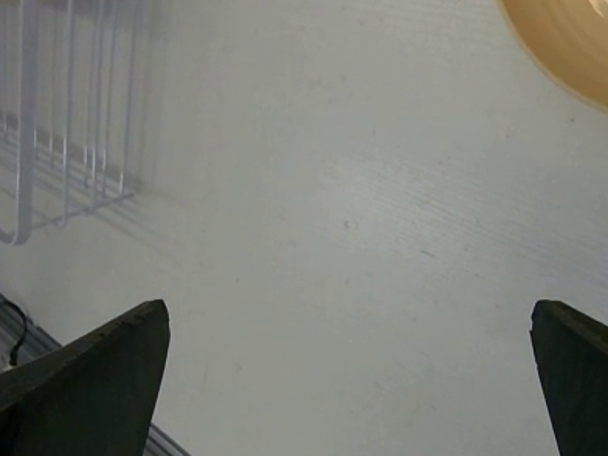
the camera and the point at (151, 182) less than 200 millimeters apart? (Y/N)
N
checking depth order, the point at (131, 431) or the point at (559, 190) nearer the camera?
point at (131, 431)
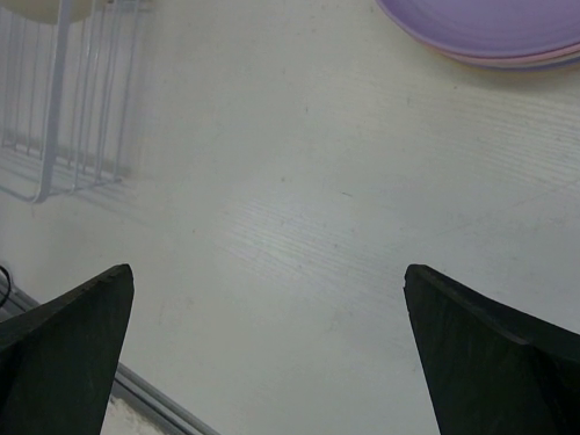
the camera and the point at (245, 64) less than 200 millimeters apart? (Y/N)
N
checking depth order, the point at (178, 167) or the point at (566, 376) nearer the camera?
point at (566, 376)
